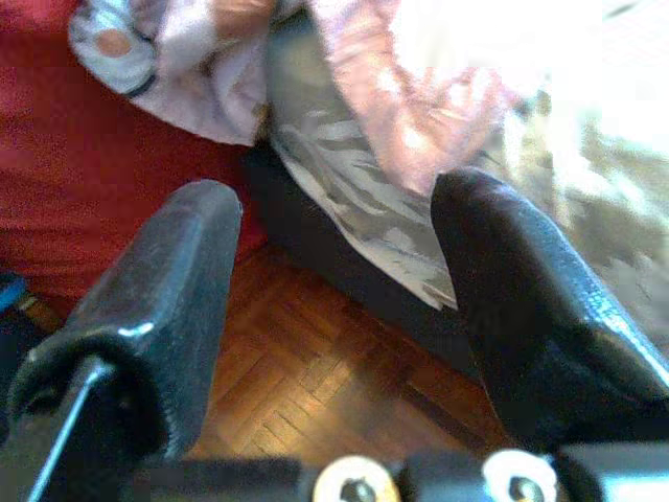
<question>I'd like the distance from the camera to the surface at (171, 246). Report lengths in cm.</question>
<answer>6.4</answer>
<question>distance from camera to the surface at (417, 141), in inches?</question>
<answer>13.3</answer>
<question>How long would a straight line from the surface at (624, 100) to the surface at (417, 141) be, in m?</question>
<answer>0.161</answer>
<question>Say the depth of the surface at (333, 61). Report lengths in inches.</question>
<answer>14.6</answer>
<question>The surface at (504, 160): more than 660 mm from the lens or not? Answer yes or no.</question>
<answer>no</answer>
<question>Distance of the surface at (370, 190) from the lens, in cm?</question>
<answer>43.5</answer>
